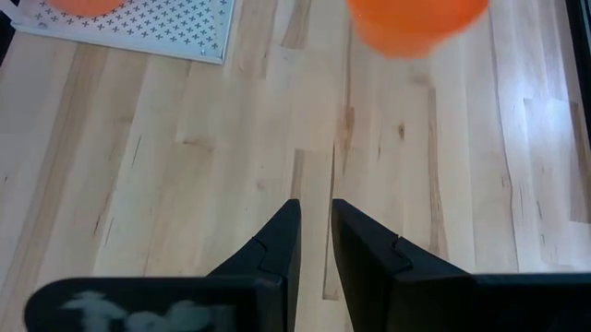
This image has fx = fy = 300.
Only counting the approach direction, the tray located at (158, 27) is forward of the fingertip plane by 286 mm.
Only counting the approach direction, the orange bowl located at (416, 21) is forward of the fingertip plane by 203 mm.
The side-to-side move that centers the gripper on the tray located at (158, 27) is 169 mm left.
Before approaching the orange bowl located at (416, 21), the arm must first move 101 mm right and 82 mm up.
